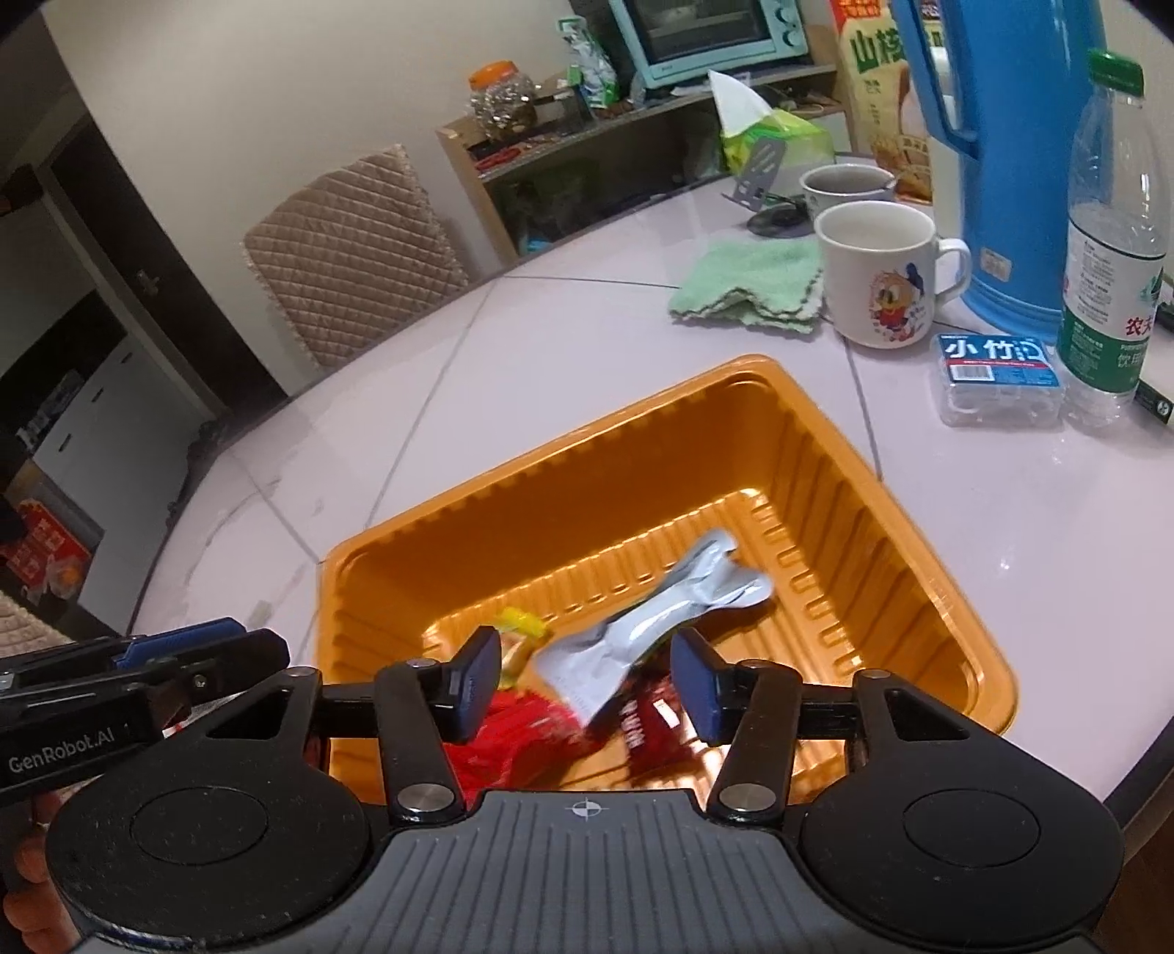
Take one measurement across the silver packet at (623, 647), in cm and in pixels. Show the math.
Actual span: about 10.4 cm
Edge pixels: (557, 695), (740, 564)
Span in pixels = sqrt((740 - 557)^2 + (695 - 564)^2) = 225 px
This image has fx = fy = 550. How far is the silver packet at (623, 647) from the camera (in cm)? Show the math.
Depth = focal length * actual span / span in pixels = 550 * 10.4 / 225 = 25.4 cm
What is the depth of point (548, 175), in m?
1.253
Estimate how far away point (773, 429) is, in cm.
26.4
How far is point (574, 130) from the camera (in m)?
0.918
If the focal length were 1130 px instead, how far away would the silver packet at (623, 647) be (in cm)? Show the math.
Depth = focal length * actual span / span in pixels = 1130 * 10.4 / 225 = 52.2 cm
